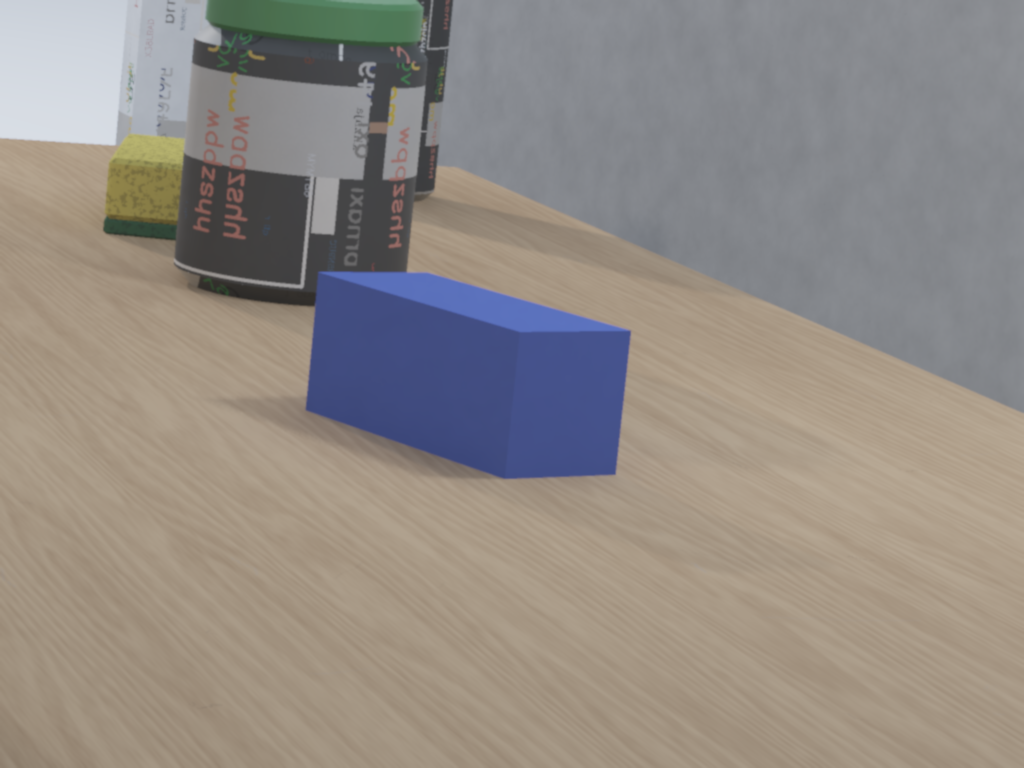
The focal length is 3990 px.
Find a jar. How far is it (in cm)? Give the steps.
Pixel: (299, 145)
Endpoints: (185, 137), (417, 158)
Size in pixels = sqrt((417 - 185)**2 + (158 - 137)**2) = 233 px
Physical size ~ 8.2 cm
Distance from the camera = focal length * physical size / size in pixels = 3990 * 8.2 / 233 = 140.4 cm
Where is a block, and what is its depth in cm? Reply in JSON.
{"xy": [468, 374], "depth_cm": 112.8}
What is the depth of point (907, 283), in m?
5.034
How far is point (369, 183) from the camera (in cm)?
139.9
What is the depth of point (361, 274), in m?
1.191
